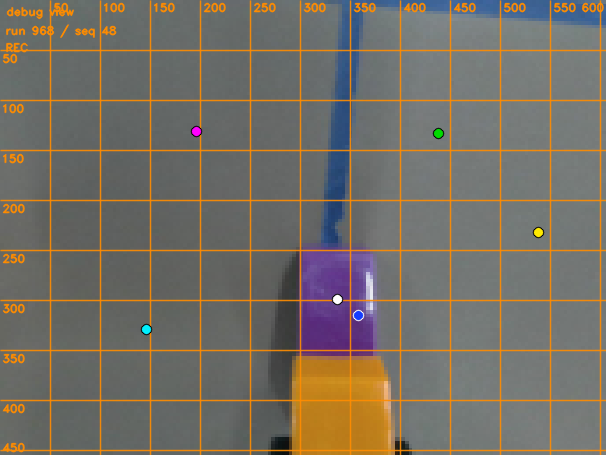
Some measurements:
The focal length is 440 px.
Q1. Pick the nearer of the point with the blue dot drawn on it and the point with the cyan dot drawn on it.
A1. I'd say the point with the blue dot drawn on it.

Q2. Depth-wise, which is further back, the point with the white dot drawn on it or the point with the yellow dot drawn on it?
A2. Probably the point with the yellow dot drawn on it.

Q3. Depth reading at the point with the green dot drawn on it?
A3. Maybe 19.7 cm.

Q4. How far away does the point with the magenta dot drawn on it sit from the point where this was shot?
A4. Depth: 19.6 cm.

